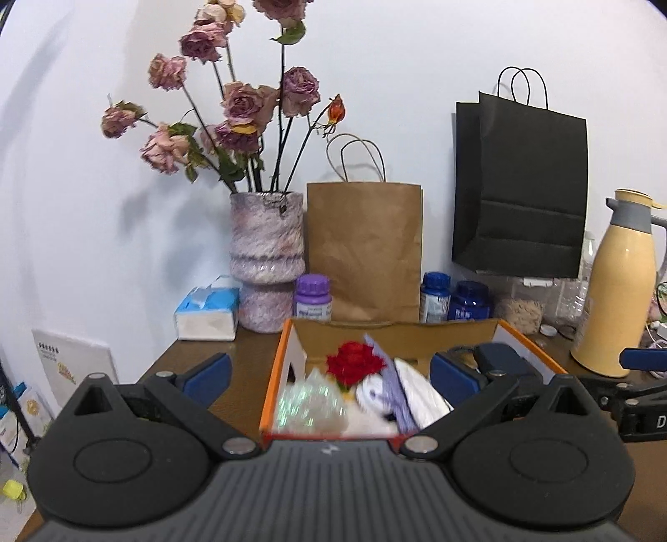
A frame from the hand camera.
> Depth to the surface at (x=266, y=46), please. Report lengths in mm. Leave out the unit.
484
> In three-dimensional space, how far apart are the surface at (x=480, y=241) and the iridescent plastic wrap seen at (x=311, y=402)? Report lengths in mm. Leave out the unit.
394
> what is the distance from camera to the surface at (x=480, y=241) minus the distance to the iridescent plastic wrap seen at (x=311, y=402)
Report lengths in mm. Leave out the unit.
246
> The surface at (x=340, y=111) — depth? Report lengths in mm. Leave out the unit.
337
> What's the depth to the surface at (x=351, y=261)? Report lengths in mm. Leave out the unit.
533
